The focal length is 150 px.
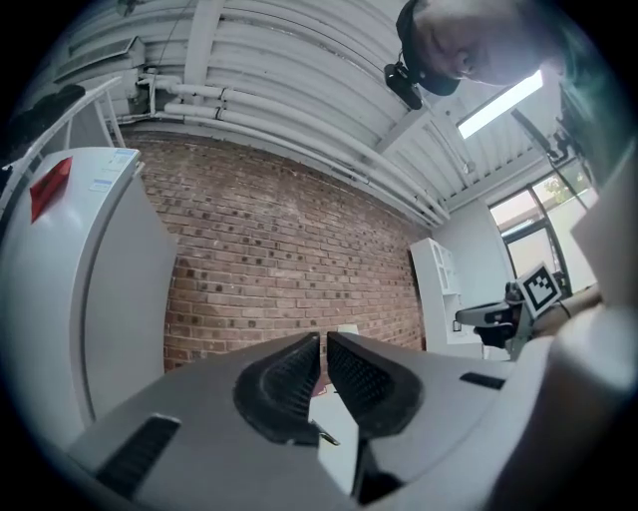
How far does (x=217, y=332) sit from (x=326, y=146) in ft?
5.024

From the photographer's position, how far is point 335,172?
1.514 m

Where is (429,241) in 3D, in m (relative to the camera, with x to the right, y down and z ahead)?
(1.217, -0.155, 1.441)

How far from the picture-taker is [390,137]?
1.242 meters

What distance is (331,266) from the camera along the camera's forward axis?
3.540ft

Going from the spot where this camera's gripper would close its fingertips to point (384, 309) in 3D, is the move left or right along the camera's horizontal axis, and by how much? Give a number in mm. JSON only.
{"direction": "right", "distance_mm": 552}

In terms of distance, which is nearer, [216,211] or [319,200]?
[216,211]

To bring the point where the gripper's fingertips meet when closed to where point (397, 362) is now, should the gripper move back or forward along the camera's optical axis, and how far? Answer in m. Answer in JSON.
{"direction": "back", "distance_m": 0.053}

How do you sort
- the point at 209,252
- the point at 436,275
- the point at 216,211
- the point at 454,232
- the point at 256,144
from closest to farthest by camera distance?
the point at 209,252 → the point at 216,211 → the point at 256,144 → the point at 436,275 → the point at 454,232

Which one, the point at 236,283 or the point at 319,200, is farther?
the point at 319,200

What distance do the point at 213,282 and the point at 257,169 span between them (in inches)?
36.10

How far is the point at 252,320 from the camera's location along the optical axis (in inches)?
28.36

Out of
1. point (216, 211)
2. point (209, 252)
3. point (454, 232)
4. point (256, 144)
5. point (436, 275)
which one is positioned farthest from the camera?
point (454, 232)

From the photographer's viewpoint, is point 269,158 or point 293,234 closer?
point 293,234

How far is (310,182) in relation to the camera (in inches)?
50.42

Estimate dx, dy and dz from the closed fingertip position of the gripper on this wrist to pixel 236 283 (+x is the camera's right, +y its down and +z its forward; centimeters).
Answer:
(-45.5, 10.3, 63.4)

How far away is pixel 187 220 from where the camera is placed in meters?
0.702

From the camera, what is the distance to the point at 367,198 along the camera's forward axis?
1650 mm

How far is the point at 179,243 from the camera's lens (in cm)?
65.0

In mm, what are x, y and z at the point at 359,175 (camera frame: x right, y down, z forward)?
(418, -836, 1430)

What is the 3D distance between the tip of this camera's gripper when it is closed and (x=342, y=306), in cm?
96.4

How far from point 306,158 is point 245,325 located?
1.499 m

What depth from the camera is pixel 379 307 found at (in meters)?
1.171

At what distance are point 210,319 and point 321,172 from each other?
152.1 cm

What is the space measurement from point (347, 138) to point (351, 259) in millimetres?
1040

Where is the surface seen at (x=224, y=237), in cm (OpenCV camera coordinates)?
(-55.3, -10.5, 78.9)

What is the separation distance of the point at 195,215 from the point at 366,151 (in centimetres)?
142.1
